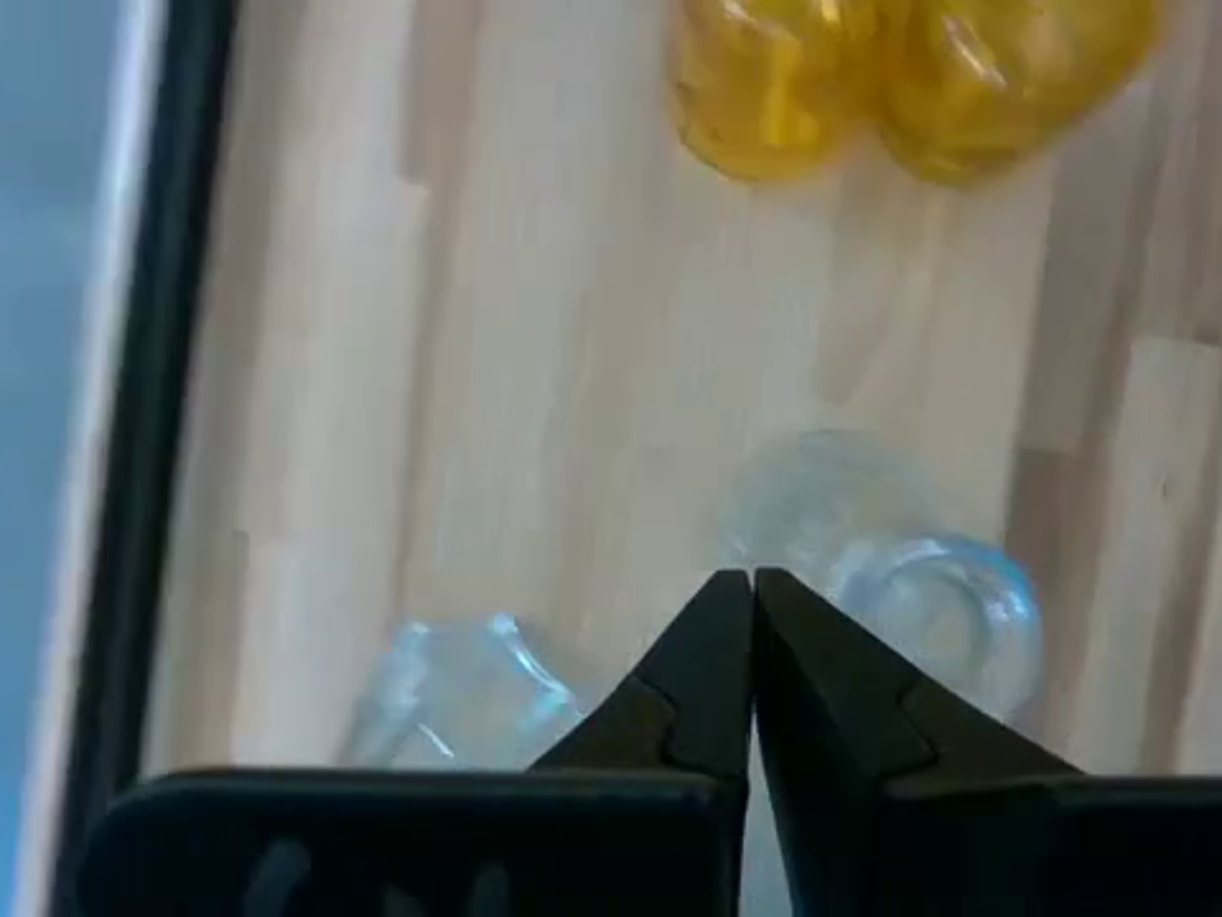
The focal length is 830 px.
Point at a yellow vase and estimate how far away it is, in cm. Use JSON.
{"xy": [1001, 67], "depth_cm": 20.0}
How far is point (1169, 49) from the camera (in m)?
0.315
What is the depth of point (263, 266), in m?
0.322
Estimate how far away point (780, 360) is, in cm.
27.7
